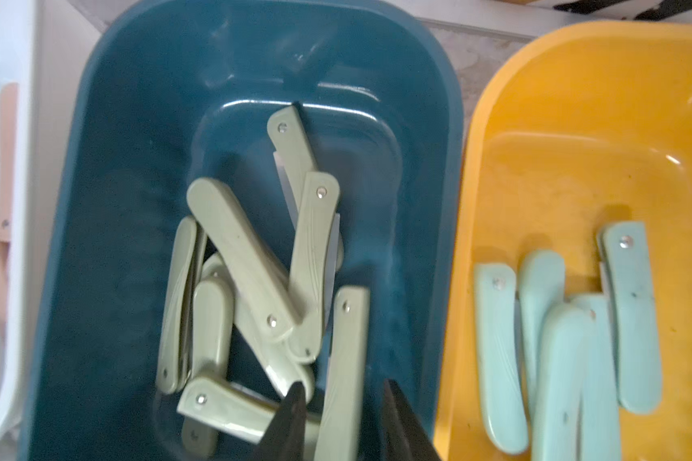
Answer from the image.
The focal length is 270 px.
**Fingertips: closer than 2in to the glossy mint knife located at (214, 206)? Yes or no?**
No.

